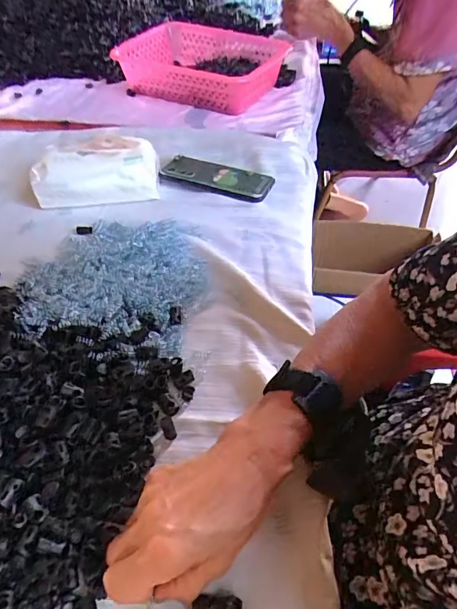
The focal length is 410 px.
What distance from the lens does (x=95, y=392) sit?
0.357 meters

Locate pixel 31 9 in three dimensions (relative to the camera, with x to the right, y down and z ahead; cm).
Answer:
(-40.4, -60.3, 84.5)

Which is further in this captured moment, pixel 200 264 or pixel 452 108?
pixel 452 108

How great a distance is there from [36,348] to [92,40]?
766mm

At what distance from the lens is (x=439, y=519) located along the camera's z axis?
22.8cm

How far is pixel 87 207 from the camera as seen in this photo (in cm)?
56.9

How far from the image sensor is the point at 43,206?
0.571 m

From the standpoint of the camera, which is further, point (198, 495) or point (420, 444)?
point (420, 444)

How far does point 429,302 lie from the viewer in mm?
306

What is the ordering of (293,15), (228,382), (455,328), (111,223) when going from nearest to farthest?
(455,328), (228,382), (111,223), (293,15)

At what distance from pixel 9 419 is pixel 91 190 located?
13.29 inches

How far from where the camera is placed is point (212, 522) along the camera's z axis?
252 millimetres

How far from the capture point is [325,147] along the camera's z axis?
3.631 ft

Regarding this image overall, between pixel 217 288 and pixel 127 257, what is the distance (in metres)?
0.108

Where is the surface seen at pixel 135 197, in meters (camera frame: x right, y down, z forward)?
(-0.130, -0.149, 0.576)

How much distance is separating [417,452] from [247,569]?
0.148 metres

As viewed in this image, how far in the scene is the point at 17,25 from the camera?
0.847m

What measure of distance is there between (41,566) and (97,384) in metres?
0.137

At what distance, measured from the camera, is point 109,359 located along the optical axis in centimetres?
38.4

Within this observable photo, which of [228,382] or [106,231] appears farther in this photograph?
[106,231]

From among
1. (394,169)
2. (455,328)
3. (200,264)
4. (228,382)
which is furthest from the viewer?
(394,169)

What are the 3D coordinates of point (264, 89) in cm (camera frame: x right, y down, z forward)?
(7.1, -42.1, 80.7)

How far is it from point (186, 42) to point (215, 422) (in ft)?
2.633
